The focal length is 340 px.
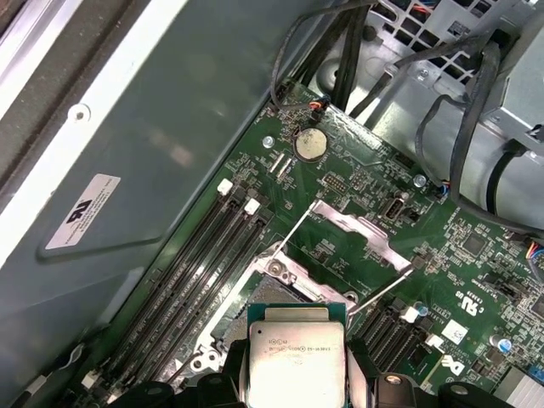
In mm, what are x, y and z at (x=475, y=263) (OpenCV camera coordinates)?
(132, 35, 214)

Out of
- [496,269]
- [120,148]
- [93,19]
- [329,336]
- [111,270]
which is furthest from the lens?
[496,269]

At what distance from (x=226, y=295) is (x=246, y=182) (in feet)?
0.25

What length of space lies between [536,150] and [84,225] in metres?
0.19

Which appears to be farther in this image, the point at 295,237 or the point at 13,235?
the point at 295,237

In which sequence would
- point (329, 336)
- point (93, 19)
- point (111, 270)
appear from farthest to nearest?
1. point (111, 270)
2. point (329, 336)
3. point (93, 19)

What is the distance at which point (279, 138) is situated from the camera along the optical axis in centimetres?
22.1

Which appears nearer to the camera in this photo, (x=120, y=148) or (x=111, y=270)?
(x=120, y=148)

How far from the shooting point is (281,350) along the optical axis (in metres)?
0.15

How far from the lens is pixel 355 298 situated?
0.22 m

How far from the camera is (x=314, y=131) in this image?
214mm

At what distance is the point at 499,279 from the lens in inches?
8.35

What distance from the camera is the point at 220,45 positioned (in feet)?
0.40

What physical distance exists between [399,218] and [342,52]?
0.390 ft

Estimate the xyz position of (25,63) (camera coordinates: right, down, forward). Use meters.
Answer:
(-0.184, -0.109, 0.250)

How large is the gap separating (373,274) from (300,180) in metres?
0.08

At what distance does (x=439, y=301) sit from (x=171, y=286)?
0.17 meters

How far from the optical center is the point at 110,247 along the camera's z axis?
0.15 m

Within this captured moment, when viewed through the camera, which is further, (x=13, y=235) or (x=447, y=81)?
(x=447, y=81)

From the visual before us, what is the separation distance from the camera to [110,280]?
184 mm

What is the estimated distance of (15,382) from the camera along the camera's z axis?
0.16 metres

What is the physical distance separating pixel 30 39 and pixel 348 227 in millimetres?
271

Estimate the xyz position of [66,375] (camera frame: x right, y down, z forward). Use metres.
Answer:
(-0.132, 0.107, 0.215)
